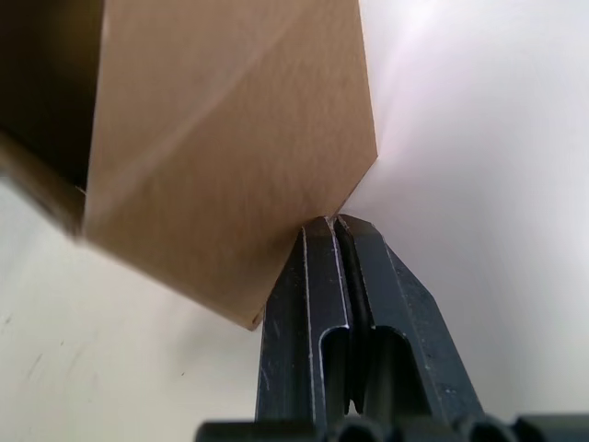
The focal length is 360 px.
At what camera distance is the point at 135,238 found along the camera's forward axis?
0.190ft

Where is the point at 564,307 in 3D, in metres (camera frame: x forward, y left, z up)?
(0.083, -0.063, -0.021)

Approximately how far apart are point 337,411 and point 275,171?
0.151 ft

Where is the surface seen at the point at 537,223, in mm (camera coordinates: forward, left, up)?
(93, -64, -1)

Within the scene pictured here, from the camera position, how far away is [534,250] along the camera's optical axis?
0.296 ft

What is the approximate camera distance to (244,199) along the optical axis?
0.07 meters

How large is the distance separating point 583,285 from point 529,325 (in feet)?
0.05

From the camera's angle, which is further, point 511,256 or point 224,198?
point 511,256

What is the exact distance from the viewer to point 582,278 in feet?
0.28

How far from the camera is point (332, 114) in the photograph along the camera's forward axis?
8.2cm

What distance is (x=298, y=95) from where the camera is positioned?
0.232 feet

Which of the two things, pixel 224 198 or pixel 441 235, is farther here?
pixel 441 235

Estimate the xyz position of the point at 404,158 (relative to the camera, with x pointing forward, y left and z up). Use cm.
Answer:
(10.6, -3.2, 1.8)

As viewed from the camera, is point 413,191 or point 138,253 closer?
point 138,253

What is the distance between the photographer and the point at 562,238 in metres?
0.09

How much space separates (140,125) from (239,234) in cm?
2.8

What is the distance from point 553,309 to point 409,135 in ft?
0.19

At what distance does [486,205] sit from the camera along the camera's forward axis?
0.10 m

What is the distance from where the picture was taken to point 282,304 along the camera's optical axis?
6.2 cm

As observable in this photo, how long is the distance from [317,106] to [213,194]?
0.03 meters
